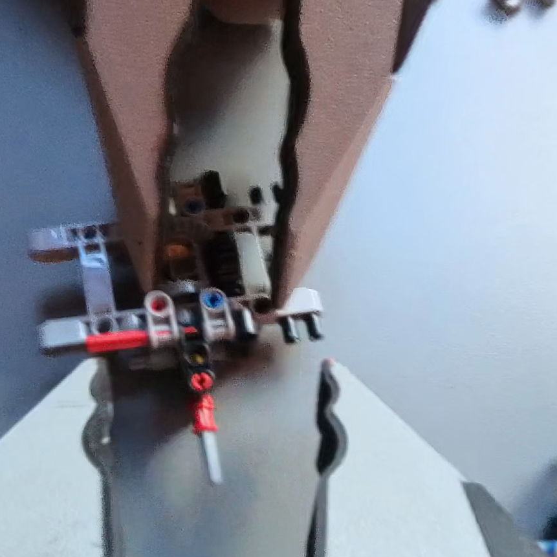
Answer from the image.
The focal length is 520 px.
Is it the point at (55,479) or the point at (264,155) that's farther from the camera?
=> point at (264,155)
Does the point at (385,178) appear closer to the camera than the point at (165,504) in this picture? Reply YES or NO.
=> NO
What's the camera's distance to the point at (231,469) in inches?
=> 6.0
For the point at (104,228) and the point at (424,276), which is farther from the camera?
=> point at (424,276)
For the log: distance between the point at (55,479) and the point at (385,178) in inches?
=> 6.6
